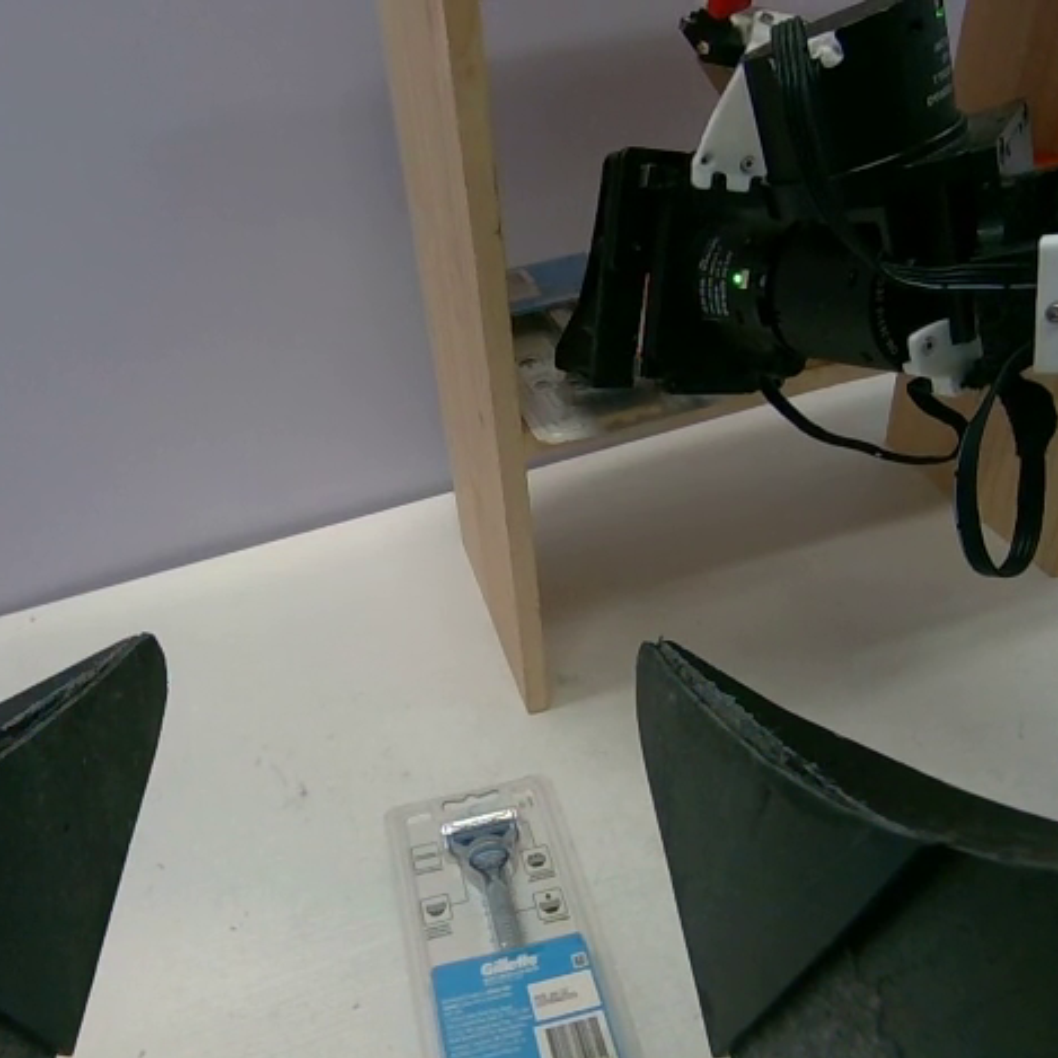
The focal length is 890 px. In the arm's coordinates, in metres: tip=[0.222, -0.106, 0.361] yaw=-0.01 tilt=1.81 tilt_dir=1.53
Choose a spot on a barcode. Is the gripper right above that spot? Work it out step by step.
Barcode: at (576, 1047)
Spot straight below the gripper: below the image
Offset right in the image ≈ 0.024 m
Offset up in the image ≈ 0.078 m
Image right, in the arm's axes = (cos(yaw), sin(yaw)) = (cos(-0.01), sin(-0.01)) = (1.000, -0.010)
Image up, in the arm's axes = (-sin(yaw), cos(yaw)) = (0.010, 1.000)
Move = offset right · image right + offset up · image up = 0.024 · (1.000, -0.010) + 0.078 · (0.010, 1.000) = (0.025, 0.078) m
Target = tip + move = (0.222, -0.106) + (0.025, 0.078) = (0.247, -0.028) m
Length of the move = √(0.025² + 0.078²) = 0.082 m
Lined up (within 0.02 m)? 0.082 ≥ 0.02, so no
